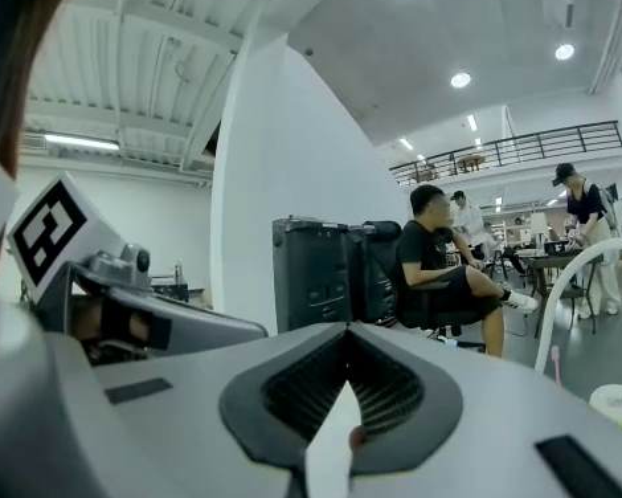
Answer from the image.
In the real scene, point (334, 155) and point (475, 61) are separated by 4.98 m, point to point.
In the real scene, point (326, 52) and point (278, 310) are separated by 5.90 m, point to point.
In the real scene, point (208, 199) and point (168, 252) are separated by 1.36 m, point to point.
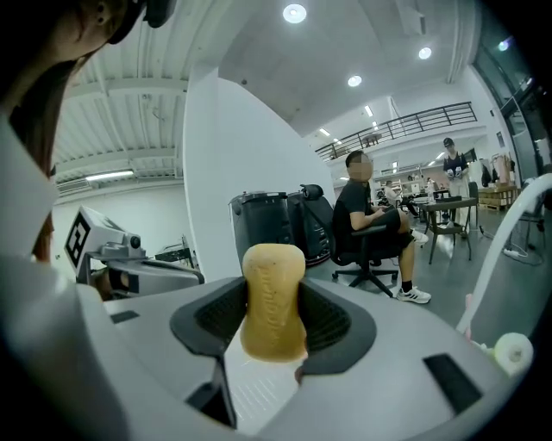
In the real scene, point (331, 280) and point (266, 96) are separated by 6.30 m, point to point.
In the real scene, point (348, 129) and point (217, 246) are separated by 7.52 m, point to point.
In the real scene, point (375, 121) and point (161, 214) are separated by 8.93 m, point to point.
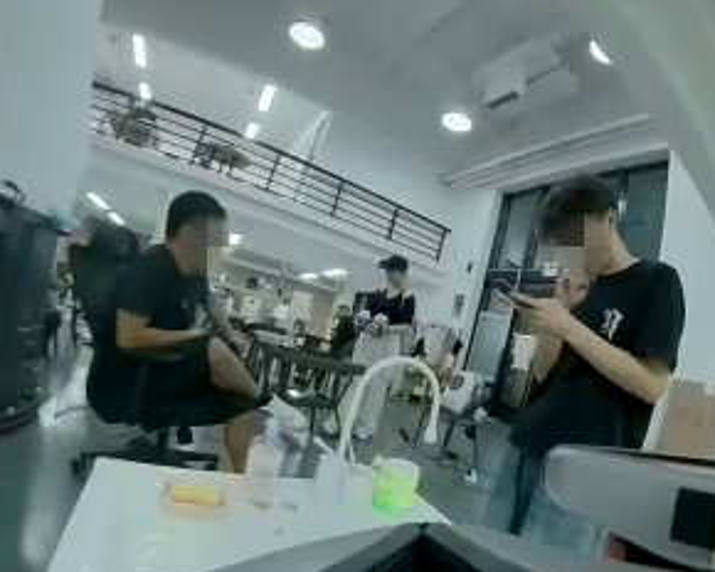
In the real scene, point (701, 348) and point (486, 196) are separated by 4.81 m, point to point.
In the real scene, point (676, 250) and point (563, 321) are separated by 4.36 m, point to point.
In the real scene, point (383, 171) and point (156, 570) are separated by 7.41 m, point to point.
